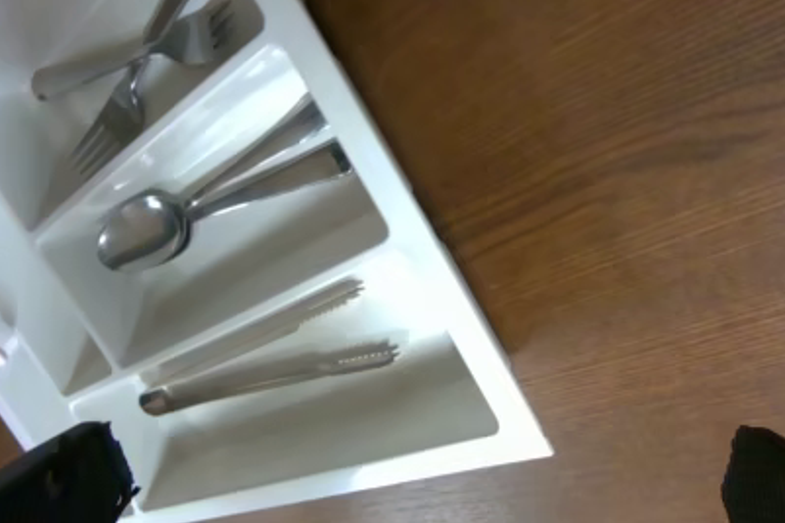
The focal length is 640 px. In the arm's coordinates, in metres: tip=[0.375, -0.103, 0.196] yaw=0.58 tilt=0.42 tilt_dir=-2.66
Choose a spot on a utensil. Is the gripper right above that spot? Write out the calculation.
Utensil: pixel (222, 384)
Spot straight below the gripper: (621, 139)
Gap right in the image ≈ -0.236 m
Gap up in the image ≈ -0.194 m
Image right, in the arm's axes = (cos(yaw), sin(yaw)) = (cos(0.58), sin(0.58)) = (0.836, 0.548)
Image up, in the arm's axes = (-sin(yaw), cos(yaw)) = (-0.548, 0.836)
Move = gap right · image right + gap up · image up = -0.236 · (0.836, 0.548) + (-0.194) · (-0.548, 0.836) = (-0.091, -0.292) m
New position = tip + move = (0.375, -0.103) + (-0.091, -0.292) = (0.284, -0.395) m
Length of the move = √((-0.091)² + (-0.292)²) = 0.306 m
Lined up (within 0.02 m)? 0.306 ≥ 0.02, so no
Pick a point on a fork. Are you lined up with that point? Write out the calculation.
Fork: pixel (114, 130)
Spot straight below the gripper: (621, 139)
Gap right in the image ≈ -0.290 m
Gap up in the image ≈ -0.024 m
Image right, in the arm's axes = (cos(yaw), sin(yaw)) = (cos(0.58), sin(0.58)) = (0.836, 0.548)
Image up, in the arm's axes = (-sin(yaw), cos(yaw)) = (-0.548, 0.836)
Move = gap right · image right + gap up · image up = -0.290 · (0.836, 0.548) + (-0.024) · (-0.548, 0.836) = (-0.229, -0.179) m
New position = tip + move = (0.375, -0.103) + (-0.229, -0.179) = (0.146, -0.282) m
Length of the move = √((-0.229)² + (-0.179)²) = 0.291 m
Lined up (within 0.02 m)? 0.291 ≥ 0.02, so no
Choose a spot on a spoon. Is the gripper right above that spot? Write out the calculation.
Spoon: pixel (143, 236)
Spot straight below the gripper: (621, 139)
Gap right in the image ≈ -0.263 m
Gap up in the image ≈ -0.082 m
Image right, in the arm's axes = (cos(yaw), sin(yaw)) = (cos(0.58), sin(0.58)) = (0.836, 0.548)
Image up, in the arm's axes = (-sin(yaw), cos(yaw)) = (-0.548, 0.836)
Move = gap right · image right + gap up · image up = -0.263 · (0.836, 0.548) + (-0.082) · (-0.548, 0.836) = (-0.175, -0.213) m
New position = tip + move = (0.375, -0.103) + (-0.175, -0.213) = (0.200, -0.316) m
Length of the move = √((-0.175)² + (-0.213)²) = 0.276 m
Lined up (within 0.02 m)? 0.276 ≥ 0.02, so no
